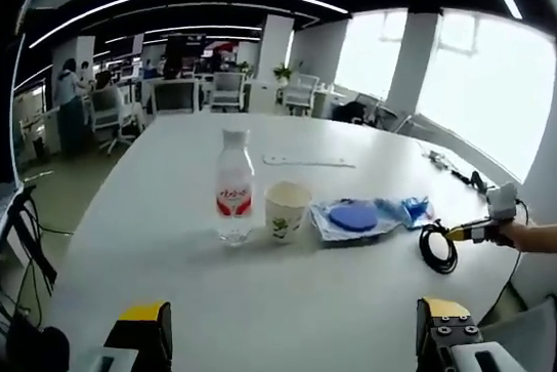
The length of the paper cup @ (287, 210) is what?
9.1 centimetres
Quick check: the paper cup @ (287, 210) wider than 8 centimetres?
No
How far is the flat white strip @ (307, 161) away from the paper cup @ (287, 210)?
36.7 centimetres
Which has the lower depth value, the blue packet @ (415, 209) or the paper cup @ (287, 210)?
The paper cup
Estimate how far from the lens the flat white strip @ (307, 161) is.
63.3 centimetres
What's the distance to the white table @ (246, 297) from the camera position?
26.3 centimetres
